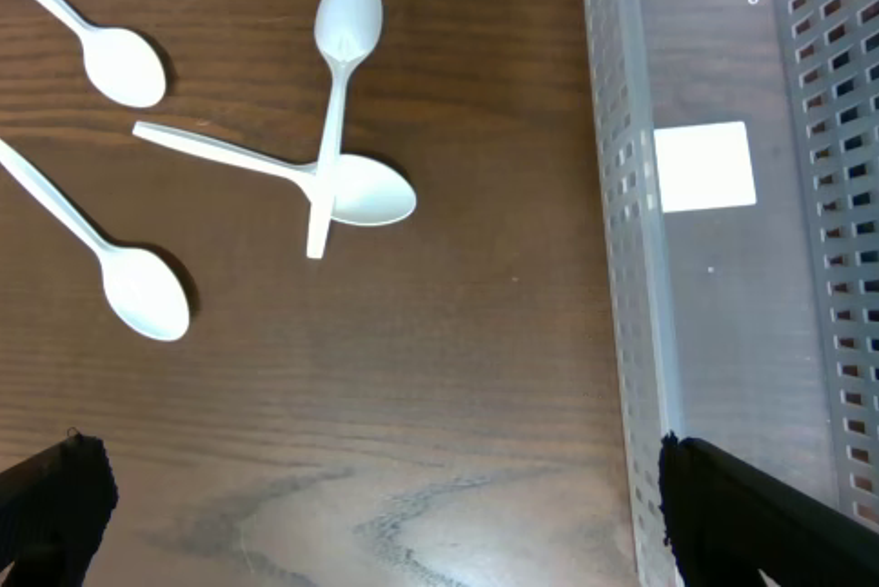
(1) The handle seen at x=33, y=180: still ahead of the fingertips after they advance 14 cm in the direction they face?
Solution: Yes.
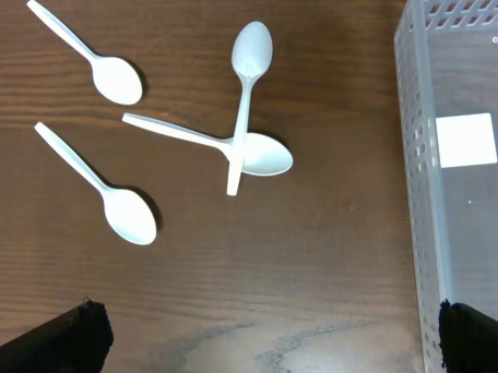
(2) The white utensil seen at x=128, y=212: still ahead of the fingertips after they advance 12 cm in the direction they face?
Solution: Yes.
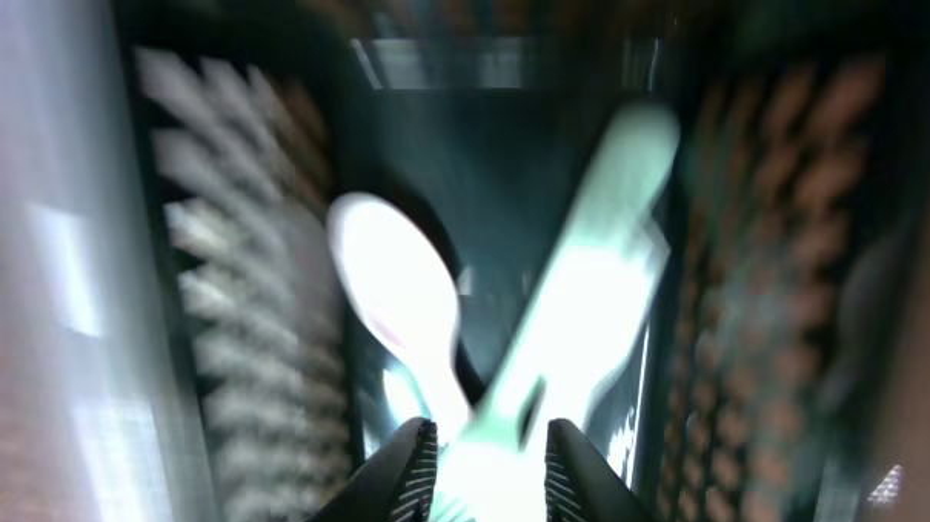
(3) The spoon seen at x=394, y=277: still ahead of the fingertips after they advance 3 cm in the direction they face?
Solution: Yes.
